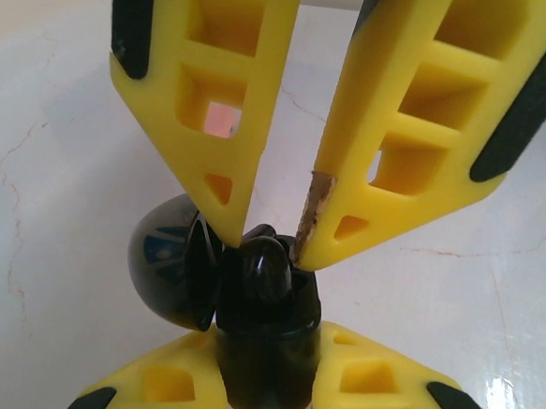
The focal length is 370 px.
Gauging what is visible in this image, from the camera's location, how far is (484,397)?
17.3cm

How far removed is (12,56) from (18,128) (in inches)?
7.18

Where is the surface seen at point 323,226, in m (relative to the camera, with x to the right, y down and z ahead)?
(0.009, 0.004, 0.065)

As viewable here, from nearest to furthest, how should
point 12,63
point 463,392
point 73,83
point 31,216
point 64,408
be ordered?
point 463,392
point 64,408
point 31,216
point 73,83
point 12,63

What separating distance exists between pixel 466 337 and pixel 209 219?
18.4 centimetres

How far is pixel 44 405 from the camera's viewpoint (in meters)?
0.170

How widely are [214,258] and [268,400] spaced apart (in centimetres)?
2.8

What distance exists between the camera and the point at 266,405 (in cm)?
6.6

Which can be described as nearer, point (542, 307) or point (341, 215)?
point (341, 215)

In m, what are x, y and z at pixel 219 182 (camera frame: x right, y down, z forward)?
(-0.009, -0.004, 0.065)

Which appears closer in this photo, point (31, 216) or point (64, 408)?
point (64, 408)

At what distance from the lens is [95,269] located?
22.5 cm

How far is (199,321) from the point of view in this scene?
0.207 feet

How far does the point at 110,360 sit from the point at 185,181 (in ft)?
0.536

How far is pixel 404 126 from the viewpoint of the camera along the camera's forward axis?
0.056 meters

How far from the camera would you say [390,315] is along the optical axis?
0.203m

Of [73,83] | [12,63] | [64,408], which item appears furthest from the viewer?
[12,63]

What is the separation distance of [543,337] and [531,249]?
0.063 m

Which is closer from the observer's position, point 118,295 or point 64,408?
point 64,408

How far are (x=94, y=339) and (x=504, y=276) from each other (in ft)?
0.779

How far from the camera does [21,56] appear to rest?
450mm

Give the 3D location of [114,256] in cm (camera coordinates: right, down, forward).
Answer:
(-10.1, 3.3, 23.2)

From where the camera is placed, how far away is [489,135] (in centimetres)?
5.7
